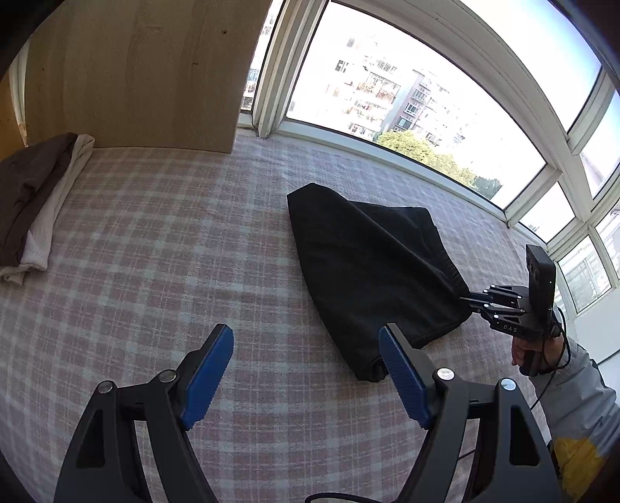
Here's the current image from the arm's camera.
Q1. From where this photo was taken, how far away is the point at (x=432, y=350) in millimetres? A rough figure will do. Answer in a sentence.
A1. Measured from the camera, the point at (x=432, y=350) is 261 mm away.

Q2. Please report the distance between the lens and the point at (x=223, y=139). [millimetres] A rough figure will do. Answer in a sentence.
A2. The depth at the point at (x=223, y=139) is 329 mm.

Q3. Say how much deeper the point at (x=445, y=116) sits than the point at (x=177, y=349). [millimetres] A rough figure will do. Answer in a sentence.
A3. The difference in camera distance, the point at (x=445, y=116) minus the point at (x=177, y=349), is 242 mm.

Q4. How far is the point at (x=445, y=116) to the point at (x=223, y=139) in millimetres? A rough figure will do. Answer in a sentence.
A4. Measured in 3D, the distance from the point at (x=445, y=116) to the point at (x=223, y=139) is 492 mm.

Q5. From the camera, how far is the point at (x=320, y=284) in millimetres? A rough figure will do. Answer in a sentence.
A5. Seen from the camera, the point at (x=320, y=284) lies at a depth of 253 mm.

